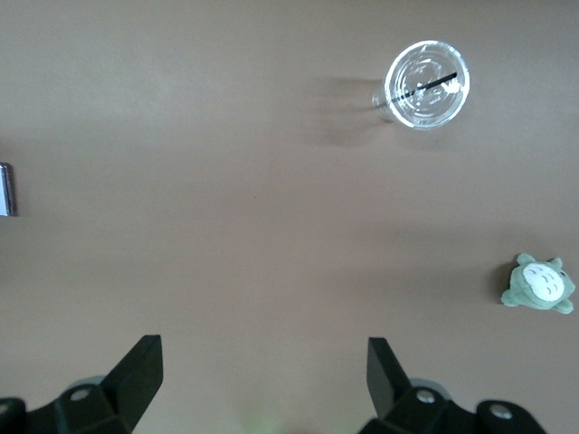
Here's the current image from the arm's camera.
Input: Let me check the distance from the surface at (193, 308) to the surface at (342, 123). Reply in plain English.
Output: roughly 403 millimetres
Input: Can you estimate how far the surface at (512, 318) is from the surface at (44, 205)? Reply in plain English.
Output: roughly 829 millimetres
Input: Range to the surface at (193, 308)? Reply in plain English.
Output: I'd estimate 613 millimetres.
